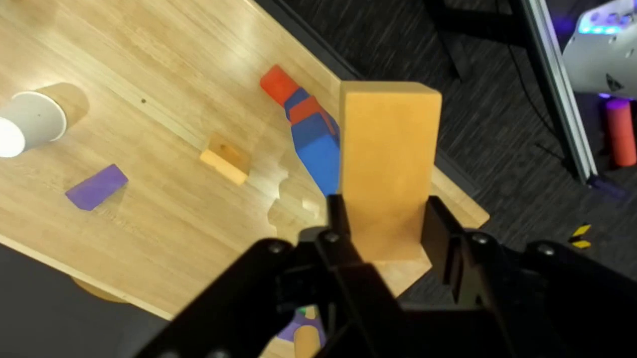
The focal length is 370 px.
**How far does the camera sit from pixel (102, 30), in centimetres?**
Roughly 51.3 centimeters

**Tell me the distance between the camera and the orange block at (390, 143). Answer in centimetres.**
Roughly 16.2 centimeters

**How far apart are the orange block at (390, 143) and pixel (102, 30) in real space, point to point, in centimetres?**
Roughly 52.0 centimeters

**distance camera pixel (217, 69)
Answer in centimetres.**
Roughly 55.9 centimeters

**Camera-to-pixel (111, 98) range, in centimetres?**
Roughly 56.5 centimeters

